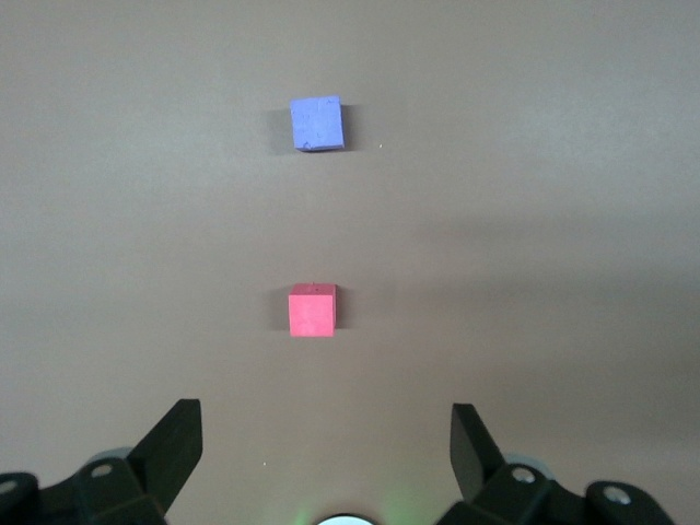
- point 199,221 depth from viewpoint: 60.9 cm.
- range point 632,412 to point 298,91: 70.6 cm.
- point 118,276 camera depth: 62.7 cm.
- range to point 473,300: 63.1 cm.
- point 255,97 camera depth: 57.4 cm.
